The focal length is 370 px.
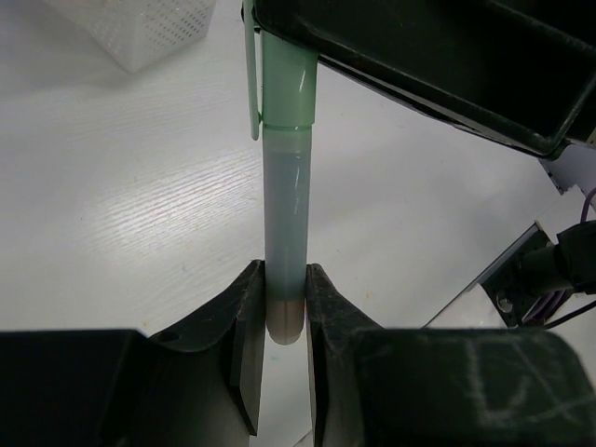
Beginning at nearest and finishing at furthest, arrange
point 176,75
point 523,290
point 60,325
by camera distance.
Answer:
point 60,325 → point 176,75 → point 523,290

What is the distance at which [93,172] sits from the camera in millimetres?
329

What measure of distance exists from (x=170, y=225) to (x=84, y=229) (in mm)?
72

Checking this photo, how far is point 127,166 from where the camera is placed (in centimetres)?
34.3

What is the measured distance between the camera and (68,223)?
12.06 inches

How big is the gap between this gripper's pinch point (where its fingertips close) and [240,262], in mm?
220

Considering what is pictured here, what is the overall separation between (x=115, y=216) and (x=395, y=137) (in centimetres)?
38.3

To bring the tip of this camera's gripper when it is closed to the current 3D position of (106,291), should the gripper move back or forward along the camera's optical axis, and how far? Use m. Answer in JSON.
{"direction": "forward", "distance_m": 0.153}

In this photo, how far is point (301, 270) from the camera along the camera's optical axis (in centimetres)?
12.3

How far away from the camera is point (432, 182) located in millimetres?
530

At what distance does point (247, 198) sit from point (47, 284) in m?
0.192

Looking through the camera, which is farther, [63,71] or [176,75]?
[176,75]

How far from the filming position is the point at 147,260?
12.78 inches

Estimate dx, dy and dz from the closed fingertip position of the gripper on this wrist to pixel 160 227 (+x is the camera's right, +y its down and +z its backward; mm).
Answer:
(-125, -17, -189)

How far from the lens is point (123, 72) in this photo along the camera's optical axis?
0.373m

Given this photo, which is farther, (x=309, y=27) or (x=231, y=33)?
(x=231, y=33)

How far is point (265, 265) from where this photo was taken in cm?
12.2

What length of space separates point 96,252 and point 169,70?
0.710 ft

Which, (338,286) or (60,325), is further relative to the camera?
(338,286)

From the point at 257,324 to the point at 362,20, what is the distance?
0.072 meters

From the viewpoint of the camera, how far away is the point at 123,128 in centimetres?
35.4

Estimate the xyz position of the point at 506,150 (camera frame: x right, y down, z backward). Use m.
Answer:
(0.368, -0.140, -0.648)

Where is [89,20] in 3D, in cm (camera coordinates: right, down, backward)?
(-19.3, -19.0, -33.0)

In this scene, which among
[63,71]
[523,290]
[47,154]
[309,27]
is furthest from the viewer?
[523,290]

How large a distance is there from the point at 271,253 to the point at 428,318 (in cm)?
38.3

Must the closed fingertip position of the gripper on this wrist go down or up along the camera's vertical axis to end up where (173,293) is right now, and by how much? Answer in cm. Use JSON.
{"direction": "down", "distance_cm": 4.2}

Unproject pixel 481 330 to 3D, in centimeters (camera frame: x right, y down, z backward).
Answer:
(1.7, 1.0, -3.5)
